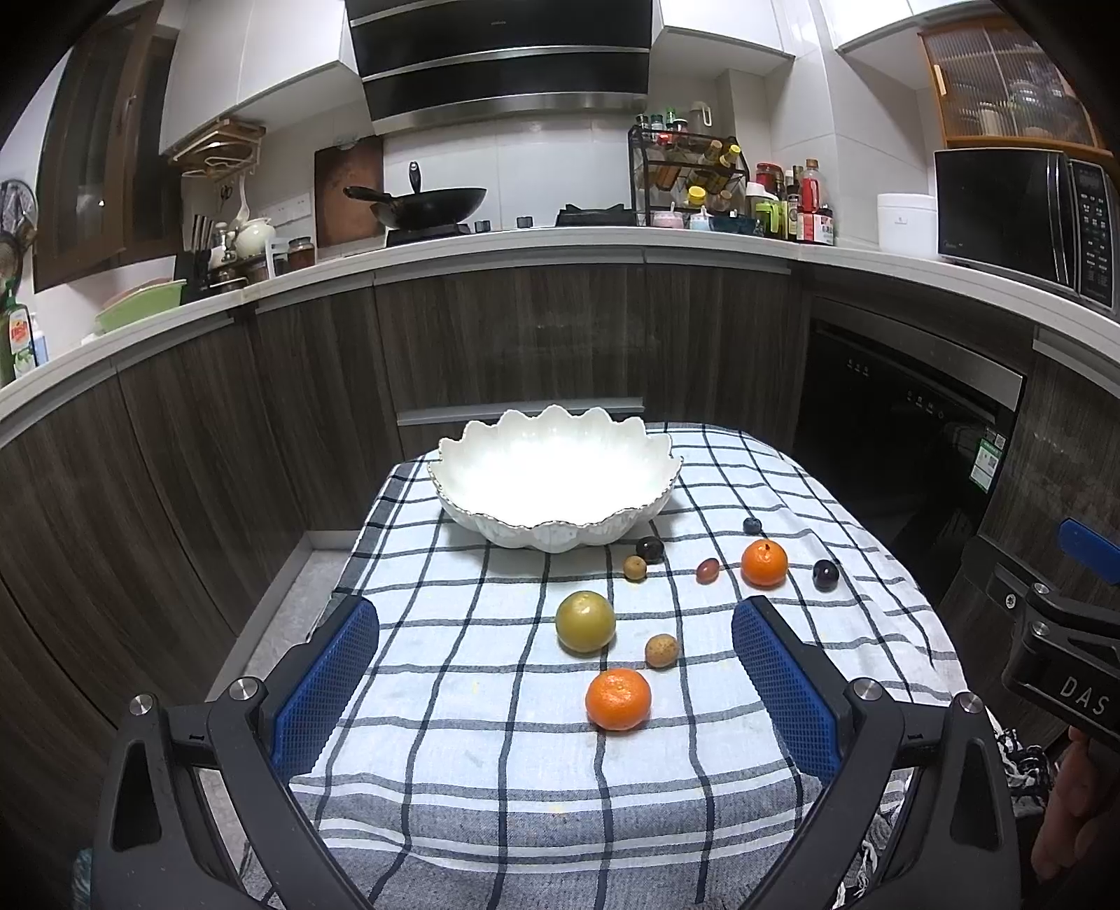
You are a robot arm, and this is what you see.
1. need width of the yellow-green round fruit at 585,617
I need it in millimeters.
45 millimeters
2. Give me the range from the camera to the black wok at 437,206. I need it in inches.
36.1 inches
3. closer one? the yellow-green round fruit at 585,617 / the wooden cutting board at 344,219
the yellow-green round fruit
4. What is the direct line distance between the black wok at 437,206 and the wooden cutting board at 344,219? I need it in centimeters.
53.6 centimeters
